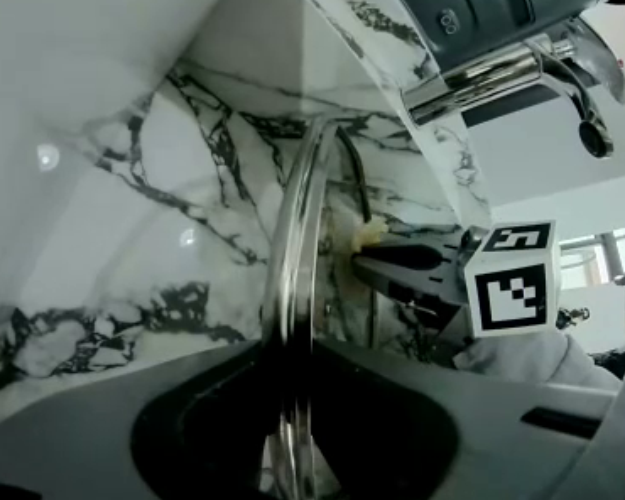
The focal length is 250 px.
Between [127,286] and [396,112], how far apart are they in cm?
25.6

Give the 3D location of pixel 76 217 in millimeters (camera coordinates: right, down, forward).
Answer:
(-151, -17, 124)

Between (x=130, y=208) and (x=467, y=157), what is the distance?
1.340 ft

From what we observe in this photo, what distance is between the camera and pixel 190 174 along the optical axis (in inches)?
7.48

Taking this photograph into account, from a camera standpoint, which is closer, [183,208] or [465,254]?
[183,208]

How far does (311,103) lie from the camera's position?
0.212m

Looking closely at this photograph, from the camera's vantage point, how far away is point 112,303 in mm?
137

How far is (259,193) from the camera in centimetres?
24.5

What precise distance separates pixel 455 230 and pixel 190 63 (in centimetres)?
40.3

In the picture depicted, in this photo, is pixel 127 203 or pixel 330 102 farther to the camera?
pixel 330 102

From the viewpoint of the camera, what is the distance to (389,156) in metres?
0.256

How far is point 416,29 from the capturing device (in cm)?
19.8

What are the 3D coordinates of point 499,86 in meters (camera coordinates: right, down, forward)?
(0.176, -0.142, 0.182)

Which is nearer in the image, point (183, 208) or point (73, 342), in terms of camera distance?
point (73, 342)

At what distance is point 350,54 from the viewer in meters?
0.163

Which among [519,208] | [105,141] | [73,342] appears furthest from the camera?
[519,208]

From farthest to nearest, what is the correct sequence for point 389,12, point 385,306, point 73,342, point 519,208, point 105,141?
point 519,208, point 385,306, point 389,12, point 105,141, point 73,342

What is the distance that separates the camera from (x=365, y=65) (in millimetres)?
173

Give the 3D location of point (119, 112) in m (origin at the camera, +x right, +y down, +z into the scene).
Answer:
(-0.145, -0.102, 0.142)

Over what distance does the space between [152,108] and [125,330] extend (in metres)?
0.175

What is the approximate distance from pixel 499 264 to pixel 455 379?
146 mm

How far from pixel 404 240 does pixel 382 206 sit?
67mm

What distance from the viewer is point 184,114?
190 mm
